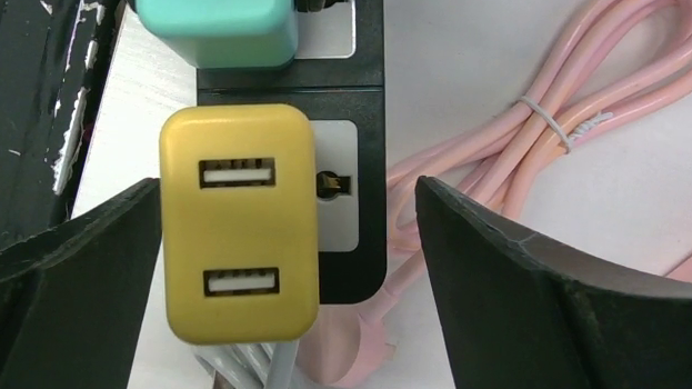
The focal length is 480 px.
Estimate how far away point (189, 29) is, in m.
0.08
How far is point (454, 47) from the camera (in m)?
0.20
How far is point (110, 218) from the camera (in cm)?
10.7
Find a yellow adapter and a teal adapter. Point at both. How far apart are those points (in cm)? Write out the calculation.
Yellow adapter: pixel (238, 149), depth: about 8.3 cm
Teal adapter: pixel (214, 1), depth: about 7.7 cm
Gap across the image: about 2.4 cm
Depth gap = 8.3 - 7.7 = 0.6 cm
Total distance = sqrt(gap across the image^2 + depth gap^2) = sqrt(2.4^2 + 0.6^2) = 2.5 cm
